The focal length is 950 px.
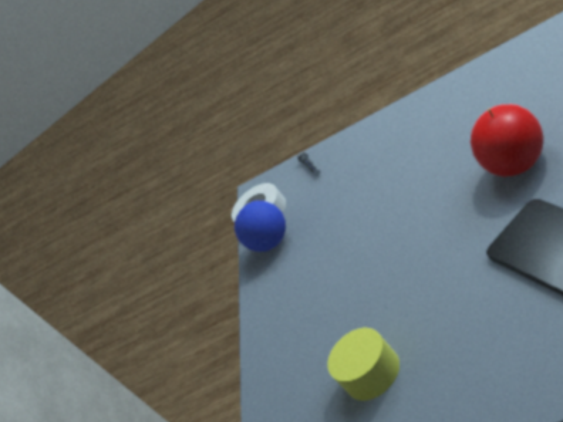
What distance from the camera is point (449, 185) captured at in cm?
97.8

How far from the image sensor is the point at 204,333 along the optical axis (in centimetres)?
231.2

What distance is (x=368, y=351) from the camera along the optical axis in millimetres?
837

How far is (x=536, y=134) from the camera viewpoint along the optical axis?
893mm

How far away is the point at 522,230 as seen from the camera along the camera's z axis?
33.93 inches

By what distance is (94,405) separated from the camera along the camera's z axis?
1359mm

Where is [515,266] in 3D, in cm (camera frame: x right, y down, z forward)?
(20.9, 5.0, 83.7)

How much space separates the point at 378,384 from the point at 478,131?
0.861ft

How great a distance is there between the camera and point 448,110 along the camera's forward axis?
42.05 inches

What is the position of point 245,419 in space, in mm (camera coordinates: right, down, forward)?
(-33, 198, 919)

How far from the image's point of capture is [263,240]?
1048mm

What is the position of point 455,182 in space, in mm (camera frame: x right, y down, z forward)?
(180, -30, 976)

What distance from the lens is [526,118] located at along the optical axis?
2.930ft
